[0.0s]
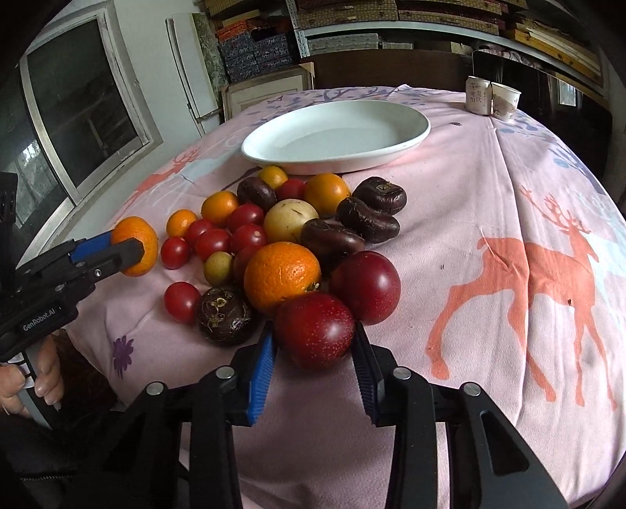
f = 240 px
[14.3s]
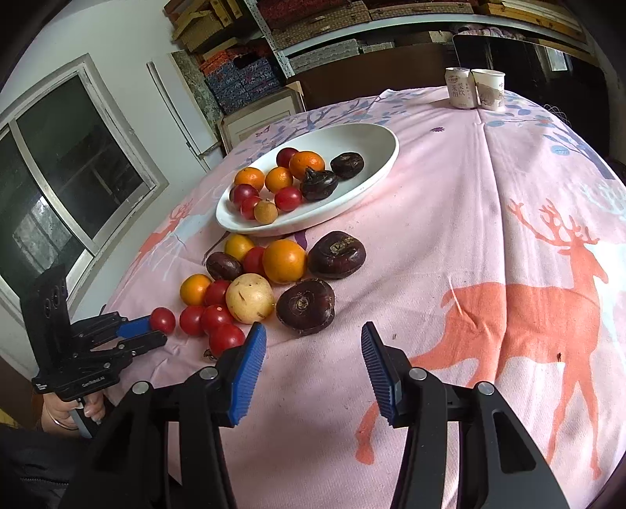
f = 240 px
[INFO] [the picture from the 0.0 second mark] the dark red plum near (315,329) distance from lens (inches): 4
